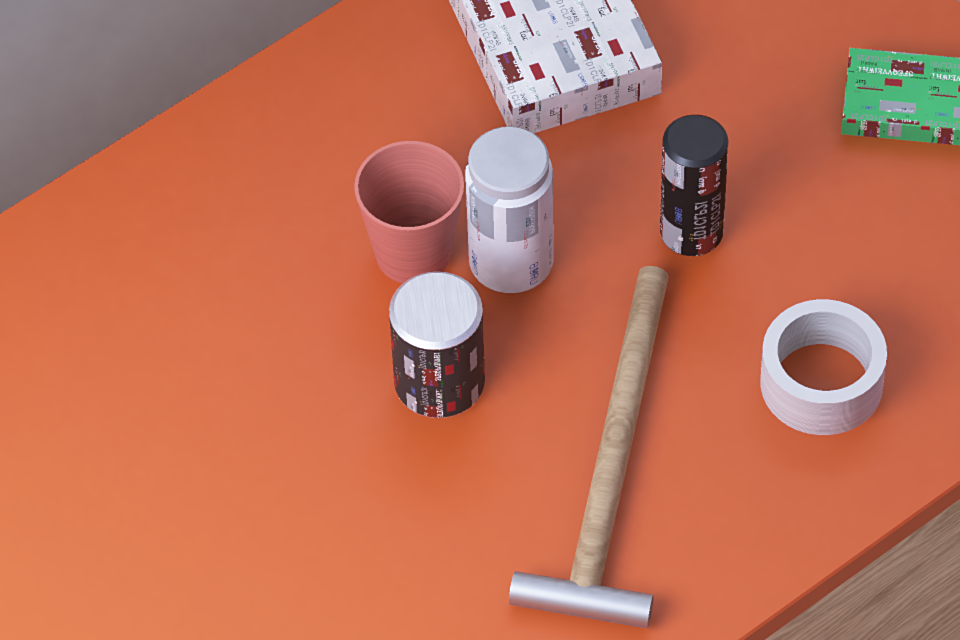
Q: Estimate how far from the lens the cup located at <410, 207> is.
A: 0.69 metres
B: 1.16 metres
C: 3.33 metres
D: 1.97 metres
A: C
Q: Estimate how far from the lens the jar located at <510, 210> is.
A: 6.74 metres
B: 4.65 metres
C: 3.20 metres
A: C
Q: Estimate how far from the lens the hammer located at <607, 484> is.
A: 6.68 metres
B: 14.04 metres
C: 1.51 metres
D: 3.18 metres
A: D
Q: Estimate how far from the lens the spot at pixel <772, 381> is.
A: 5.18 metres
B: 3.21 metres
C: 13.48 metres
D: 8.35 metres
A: B
